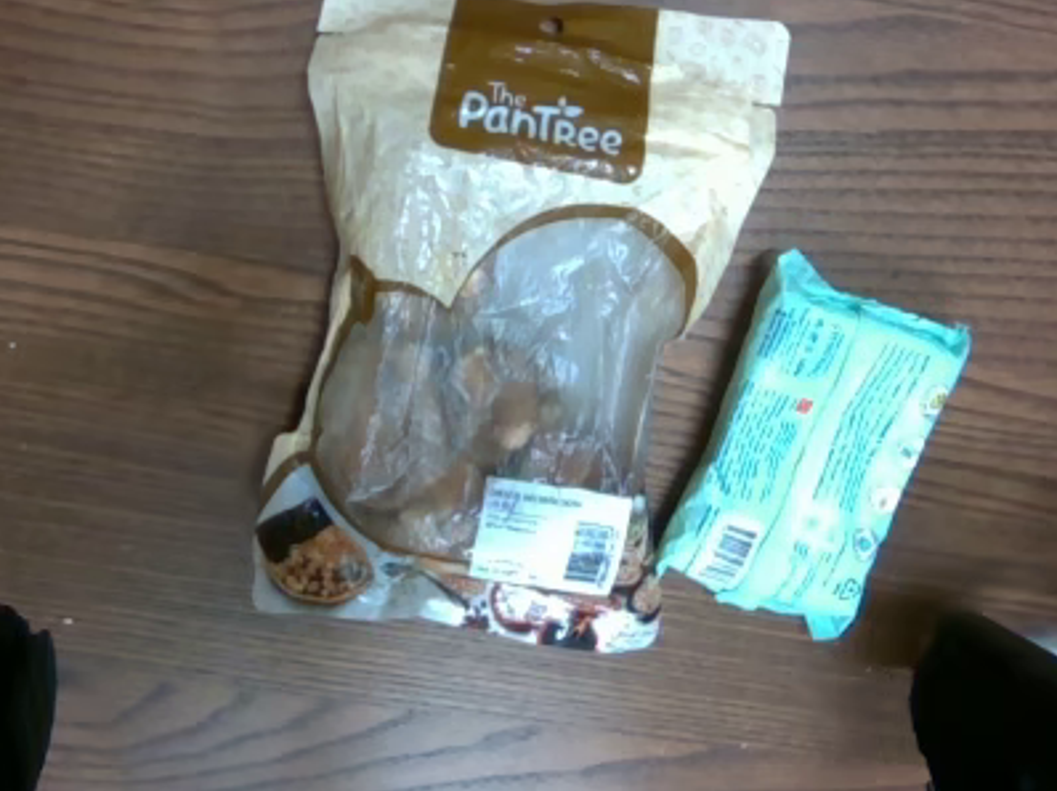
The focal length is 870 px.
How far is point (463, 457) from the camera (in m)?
0.289
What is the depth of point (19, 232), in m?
0.307
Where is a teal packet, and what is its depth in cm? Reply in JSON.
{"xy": [851, 364], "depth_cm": 29.2}
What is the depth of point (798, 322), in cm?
29.1
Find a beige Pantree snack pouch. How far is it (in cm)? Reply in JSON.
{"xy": [548, 134], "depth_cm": 28.0}
